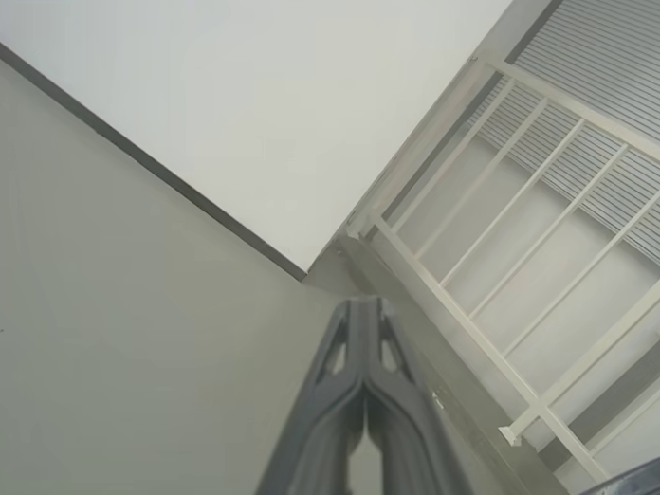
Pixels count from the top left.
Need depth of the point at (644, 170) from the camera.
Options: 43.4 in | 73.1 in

43.4 in

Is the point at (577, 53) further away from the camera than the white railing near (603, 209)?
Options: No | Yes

Yes

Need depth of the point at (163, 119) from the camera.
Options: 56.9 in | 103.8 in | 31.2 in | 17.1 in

56.9 in

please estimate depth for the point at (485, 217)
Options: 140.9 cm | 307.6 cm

140.9 cm

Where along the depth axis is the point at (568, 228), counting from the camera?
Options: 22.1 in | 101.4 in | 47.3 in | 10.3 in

47.3 in

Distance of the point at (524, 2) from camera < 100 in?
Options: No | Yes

Yes

